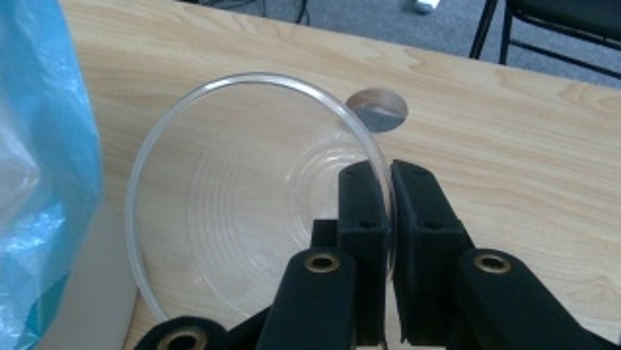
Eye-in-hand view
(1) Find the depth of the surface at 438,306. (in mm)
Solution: Looks like 78mm.
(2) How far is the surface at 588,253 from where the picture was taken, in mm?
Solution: Its depth is about 242mm.
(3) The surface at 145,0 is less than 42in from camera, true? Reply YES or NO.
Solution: YES
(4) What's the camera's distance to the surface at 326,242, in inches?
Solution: It's about 3.5in away.
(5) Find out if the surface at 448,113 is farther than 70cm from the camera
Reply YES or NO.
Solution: NO
